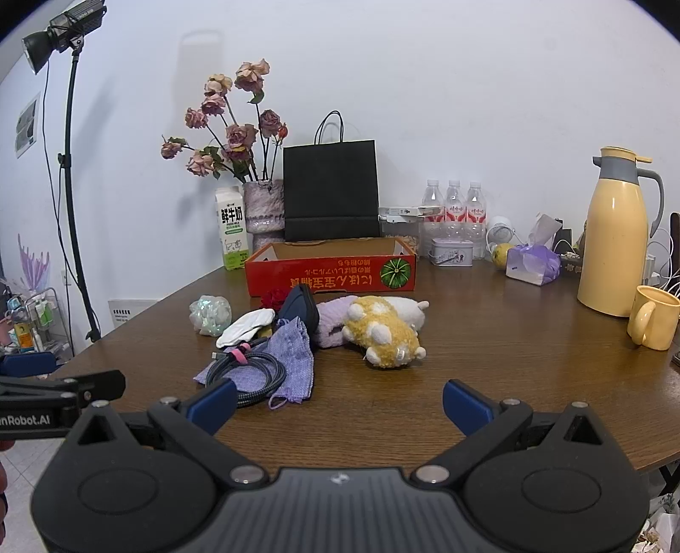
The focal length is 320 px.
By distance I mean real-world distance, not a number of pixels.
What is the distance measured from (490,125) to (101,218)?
1518mm

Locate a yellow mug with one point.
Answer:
(653, 317)

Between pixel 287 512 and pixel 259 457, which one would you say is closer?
pixel 287 512

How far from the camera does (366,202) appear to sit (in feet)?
2.526

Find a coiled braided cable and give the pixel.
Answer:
[251, 370]

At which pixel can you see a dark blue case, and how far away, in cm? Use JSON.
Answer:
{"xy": [302, 306], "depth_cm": 37.2}

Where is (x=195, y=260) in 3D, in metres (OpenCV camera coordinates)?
(-0.525, -0.167, 1.042)

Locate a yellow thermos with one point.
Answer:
(614, 234)

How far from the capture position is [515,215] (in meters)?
0.810

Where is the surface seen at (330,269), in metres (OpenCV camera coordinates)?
(-0.020, -0.070, 0.578)

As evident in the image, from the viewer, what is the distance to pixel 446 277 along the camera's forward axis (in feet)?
2.190

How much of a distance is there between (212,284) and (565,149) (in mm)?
1092

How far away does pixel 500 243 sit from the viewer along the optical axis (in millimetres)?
714

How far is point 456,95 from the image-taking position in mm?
716

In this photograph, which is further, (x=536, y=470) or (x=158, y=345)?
(x=158, y=345)

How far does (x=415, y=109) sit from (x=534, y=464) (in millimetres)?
938

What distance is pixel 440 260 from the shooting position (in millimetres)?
766

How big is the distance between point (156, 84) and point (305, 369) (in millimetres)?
1226

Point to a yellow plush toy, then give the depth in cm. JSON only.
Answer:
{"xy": [383, 332], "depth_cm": 32.2}

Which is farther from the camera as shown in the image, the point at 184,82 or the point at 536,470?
the point at 184,82

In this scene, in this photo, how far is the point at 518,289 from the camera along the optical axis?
583mm

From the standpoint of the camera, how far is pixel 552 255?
2.055 ft

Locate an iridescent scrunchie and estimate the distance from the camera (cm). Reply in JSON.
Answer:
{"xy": [211, 315], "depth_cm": 43.1}
